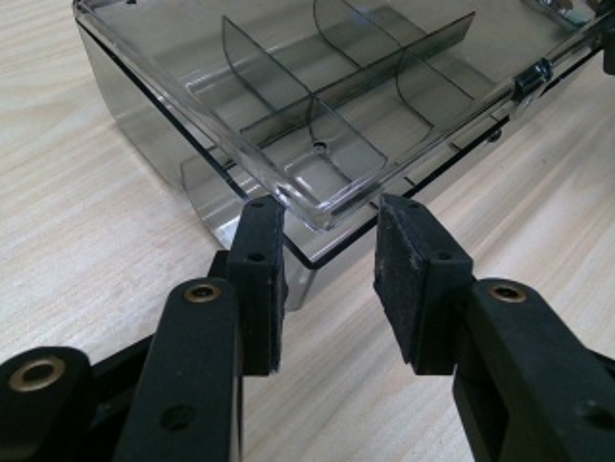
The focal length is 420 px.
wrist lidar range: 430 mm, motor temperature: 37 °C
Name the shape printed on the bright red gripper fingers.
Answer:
The fingers are black, with no printed shape visible.
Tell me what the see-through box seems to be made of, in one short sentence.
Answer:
It seems to be made of clear, smoky-tinted plastic.
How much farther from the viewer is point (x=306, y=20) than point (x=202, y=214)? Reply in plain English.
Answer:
About 6.6 cm further away.
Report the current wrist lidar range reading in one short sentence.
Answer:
The wrist lidar range reads 430 mm.
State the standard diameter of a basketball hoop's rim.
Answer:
18 inches (about 46 cm)
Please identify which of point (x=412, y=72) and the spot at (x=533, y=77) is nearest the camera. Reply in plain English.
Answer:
The spot at (x=533, y=77), by the look of it.
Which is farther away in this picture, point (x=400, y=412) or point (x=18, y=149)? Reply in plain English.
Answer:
The more distant is point (x=18, y=149).
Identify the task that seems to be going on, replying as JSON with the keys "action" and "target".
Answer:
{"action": "reaching to grip or open", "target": "corner of the container or its lid"}
